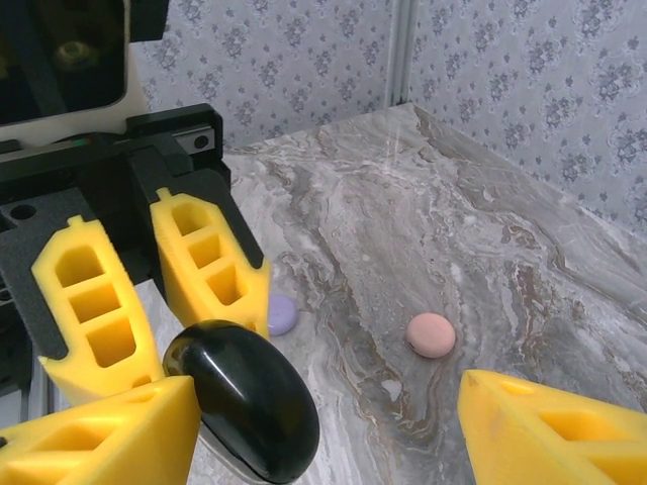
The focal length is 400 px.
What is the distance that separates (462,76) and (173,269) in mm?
756

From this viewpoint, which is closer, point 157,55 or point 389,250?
point 389,250

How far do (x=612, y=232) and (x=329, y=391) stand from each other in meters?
0.451

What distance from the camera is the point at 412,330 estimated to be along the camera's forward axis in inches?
16.16

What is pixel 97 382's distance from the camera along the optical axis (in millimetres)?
96

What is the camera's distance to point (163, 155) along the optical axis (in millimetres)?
133

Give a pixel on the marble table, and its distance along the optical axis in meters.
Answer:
[485, 232], 0.544 meters

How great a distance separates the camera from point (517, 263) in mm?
501

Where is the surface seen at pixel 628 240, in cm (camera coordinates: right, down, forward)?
(40.9, -0.3, 52.6)

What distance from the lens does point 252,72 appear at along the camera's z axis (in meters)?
0.729

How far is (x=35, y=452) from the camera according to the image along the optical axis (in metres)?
0.061

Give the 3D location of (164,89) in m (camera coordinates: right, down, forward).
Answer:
(-0.276, -0.264, 0.673)

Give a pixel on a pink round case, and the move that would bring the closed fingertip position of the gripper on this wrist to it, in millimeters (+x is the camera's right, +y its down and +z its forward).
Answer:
[431, 333], offset (108, 58, 312)

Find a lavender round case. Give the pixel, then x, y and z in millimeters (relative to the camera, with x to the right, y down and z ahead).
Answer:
(280, 315), at (-48, 79, 426)

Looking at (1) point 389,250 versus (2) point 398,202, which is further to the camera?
(2) point 398,202

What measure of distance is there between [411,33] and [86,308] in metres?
0.870

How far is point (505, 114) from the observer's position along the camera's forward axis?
0.677 metres

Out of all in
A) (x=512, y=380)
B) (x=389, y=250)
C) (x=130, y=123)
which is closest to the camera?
(x=512, y=380)

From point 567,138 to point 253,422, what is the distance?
66.5cm

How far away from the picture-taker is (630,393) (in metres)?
0.372
